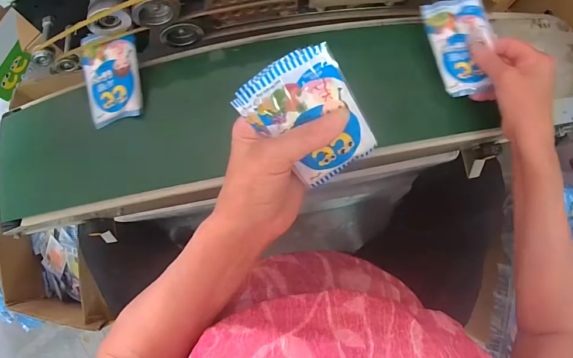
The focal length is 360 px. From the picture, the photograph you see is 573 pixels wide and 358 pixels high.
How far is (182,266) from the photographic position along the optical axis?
11.00 inches

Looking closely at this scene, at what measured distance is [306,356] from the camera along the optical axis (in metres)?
0.246

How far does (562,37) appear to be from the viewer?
0.350 m

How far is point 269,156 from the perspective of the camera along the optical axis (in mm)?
250

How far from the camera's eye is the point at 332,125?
0.256 meters

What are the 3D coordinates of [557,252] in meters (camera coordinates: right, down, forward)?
(0.241, 0.070, 0.254)

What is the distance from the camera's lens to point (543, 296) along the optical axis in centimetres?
25.7

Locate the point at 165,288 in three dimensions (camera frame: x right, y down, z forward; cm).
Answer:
(-10.4, 9.0, 28.1)

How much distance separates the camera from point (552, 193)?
0.843 feet

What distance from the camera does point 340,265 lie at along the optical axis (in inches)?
14.68

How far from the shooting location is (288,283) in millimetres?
348
